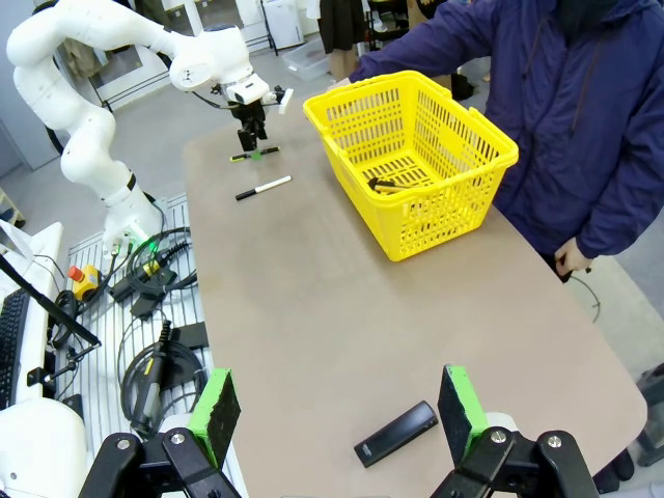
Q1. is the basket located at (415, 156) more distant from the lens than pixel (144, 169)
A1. No

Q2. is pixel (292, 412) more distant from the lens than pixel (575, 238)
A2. No

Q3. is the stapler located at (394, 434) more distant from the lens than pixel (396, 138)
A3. No

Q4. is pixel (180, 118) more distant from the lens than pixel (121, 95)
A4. No

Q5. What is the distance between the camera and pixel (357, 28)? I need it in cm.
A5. 208.4 cm

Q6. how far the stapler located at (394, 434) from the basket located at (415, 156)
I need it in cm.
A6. 60.0 cm

